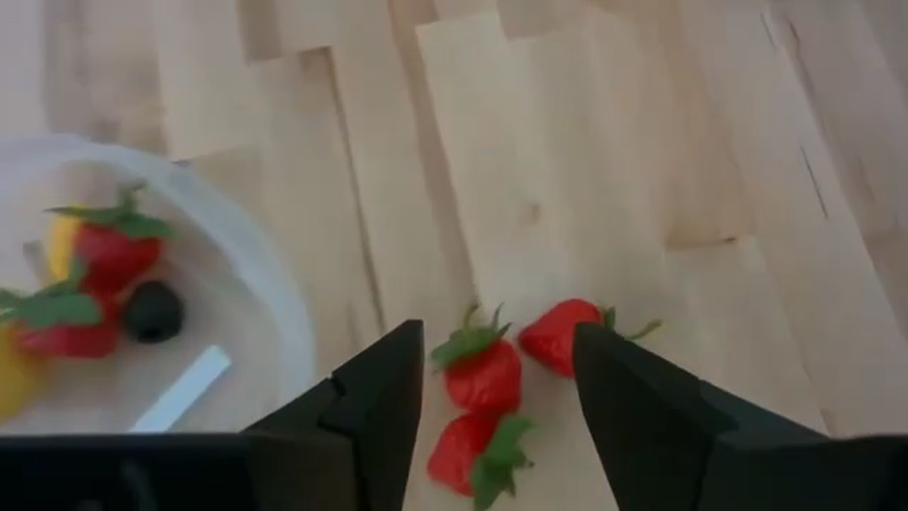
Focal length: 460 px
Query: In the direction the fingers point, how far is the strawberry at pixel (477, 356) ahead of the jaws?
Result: 2.2 in
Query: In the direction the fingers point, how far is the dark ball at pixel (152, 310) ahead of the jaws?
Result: 2.7 in
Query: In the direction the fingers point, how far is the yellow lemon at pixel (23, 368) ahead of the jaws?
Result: 2.0 in
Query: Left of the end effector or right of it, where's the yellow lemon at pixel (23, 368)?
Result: left
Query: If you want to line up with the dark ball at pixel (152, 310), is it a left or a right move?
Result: left
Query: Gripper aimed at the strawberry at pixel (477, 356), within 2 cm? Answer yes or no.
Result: no
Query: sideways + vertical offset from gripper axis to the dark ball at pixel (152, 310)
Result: left 5.3 in, down 1.1 in
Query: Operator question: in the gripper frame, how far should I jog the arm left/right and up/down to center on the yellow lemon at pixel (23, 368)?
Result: left 6.9 in, down 1.7 in
